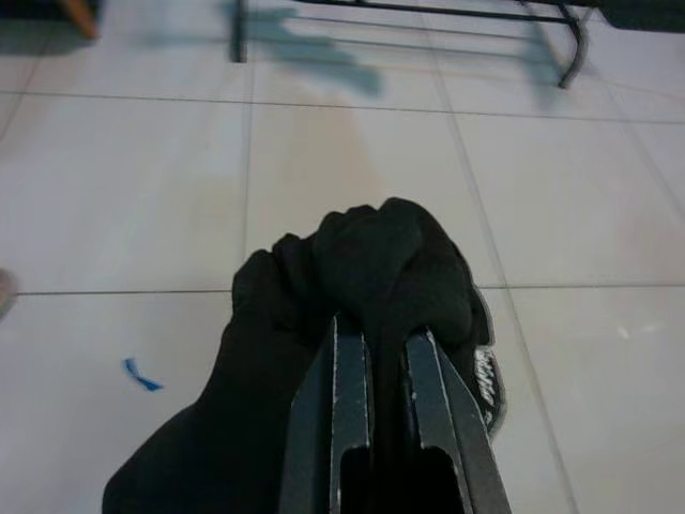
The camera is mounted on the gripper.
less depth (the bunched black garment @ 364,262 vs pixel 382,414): Pixel 382,414
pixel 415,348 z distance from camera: 8.2 centimeters
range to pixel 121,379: 76.0 centimeters
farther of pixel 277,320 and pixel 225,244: Pixel 225,244
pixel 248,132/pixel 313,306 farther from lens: Pixel 248,132
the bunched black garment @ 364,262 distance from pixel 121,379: 79.5 centimeters
